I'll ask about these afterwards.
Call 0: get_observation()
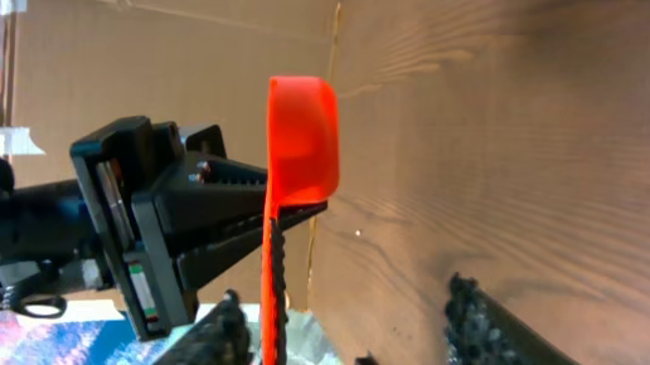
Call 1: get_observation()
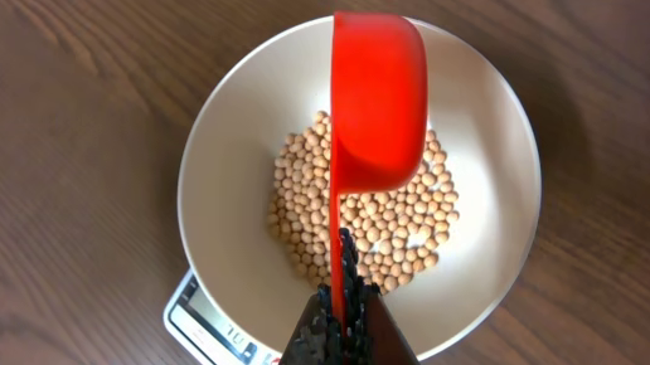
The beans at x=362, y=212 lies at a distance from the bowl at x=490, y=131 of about 3 in.
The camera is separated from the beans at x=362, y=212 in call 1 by 9 in.
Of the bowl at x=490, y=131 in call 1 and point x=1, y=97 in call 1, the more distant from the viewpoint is point x=1, y=97 in call 1.
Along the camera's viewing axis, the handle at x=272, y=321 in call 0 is 5 in out.
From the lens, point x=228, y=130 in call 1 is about 9 in away.
